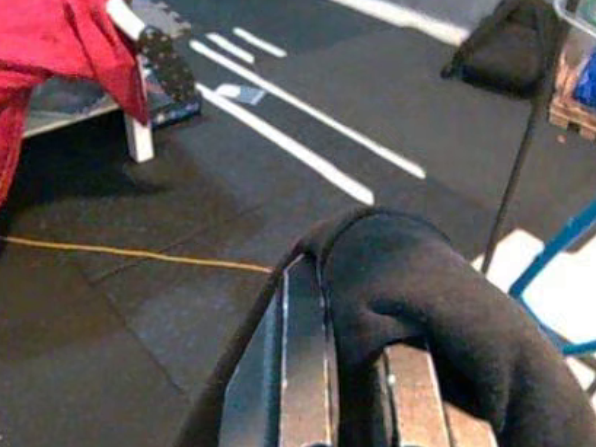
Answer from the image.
- What's the distance to point (172,300) from the camera position? Answer in m. Digits only.
= 1.21
- What's the distance to point (80,280) from the camera position? Answer in m. Digits only.
= 1.24
- What's the distance to point (303,380) from the camera position? Answer in m. Digits only.
= 0.07
